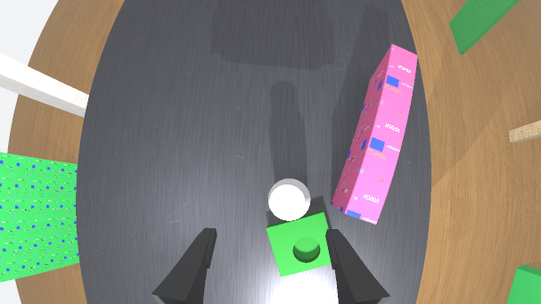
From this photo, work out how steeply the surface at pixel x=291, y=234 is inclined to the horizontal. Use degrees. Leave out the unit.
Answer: 0
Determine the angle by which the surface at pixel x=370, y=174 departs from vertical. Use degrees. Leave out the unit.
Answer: 90
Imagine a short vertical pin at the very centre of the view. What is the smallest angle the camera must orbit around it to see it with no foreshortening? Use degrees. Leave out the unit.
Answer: 79
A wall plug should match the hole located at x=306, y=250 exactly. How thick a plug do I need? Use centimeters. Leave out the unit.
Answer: 3.5
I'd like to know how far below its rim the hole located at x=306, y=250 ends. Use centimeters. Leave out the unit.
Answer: 1.4
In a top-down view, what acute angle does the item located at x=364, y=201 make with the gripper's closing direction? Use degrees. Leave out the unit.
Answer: 69
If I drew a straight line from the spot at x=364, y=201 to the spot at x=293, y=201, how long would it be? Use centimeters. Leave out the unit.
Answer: 6.7
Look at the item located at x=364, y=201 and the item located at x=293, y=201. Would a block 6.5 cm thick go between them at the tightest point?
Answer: No
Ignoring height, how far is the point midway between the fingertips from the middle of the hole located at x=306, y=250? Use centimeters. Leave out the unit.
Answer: 5.9
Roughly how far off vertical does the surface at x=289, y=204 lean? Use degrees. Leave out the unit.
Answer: 90
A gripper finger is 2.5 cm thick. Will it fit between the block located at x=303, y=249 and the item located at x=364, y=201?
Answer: No
